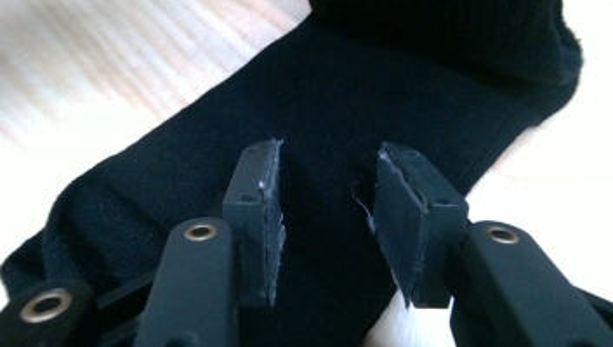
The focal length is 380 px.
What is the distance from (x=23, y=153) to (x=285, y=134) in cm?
8.9

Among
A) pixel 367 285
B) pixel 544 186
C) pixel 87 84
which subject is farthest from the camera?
pixel 87 84

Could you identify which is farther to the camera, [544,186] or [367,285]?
[544,186]

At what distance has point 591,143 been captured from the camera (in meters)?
0.12

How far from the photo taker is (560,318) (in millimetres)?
49

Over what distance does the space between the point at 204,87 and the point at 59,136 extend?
0.05 metres

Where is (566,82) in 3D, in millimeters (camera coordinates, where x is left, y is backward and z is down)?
(-85, -123, -30)

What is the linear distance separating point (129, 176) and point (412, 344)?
8.7 centimetres

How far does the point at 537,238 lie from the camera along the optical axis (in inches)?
4.27

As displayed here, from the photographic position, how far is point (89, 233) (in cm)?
9.6

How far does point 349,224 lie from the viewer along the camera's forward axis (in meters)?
0.10

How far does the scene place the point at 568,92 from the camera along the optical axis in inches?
5.01

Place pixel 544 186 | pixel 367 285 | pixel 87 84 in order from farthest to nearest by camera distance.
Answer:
pixel 87 84 → pixel 544 186 → pixel 367 285

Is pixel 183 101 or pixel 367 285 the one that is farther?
pixel 183 101

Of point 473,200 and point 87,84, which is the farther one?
point 87,84

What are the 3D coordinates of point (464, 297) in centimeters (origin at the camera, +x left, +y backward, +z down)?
(-2.7, -6.5, 2.1)

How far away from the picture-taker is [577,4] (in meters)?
0.15

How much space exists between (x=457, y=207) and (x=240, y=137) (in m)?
0.07

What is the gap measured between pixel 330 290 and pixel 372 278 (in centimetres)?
1.0

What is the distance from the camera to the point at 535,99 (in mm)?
118

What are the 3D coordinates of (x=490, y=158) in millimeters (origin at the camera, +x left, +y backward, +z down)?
(-55, -114, -4)

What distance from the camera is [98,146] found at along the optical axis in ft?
0.41

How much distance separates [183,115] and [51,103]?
5.3 cm
